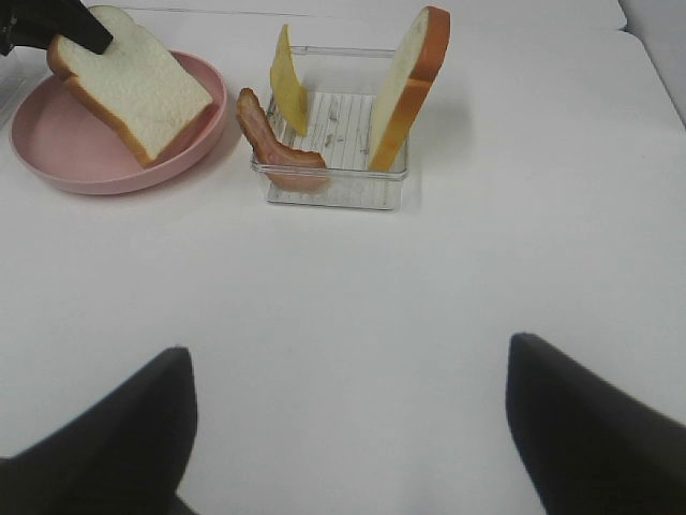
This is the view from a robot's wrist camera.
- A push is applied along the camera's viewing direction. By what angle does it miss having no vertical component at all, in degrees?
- 52 deg
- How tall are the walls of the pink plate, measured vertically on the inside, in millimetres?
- 24 mm
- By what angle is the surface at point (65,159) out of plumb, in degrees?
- 89 deg
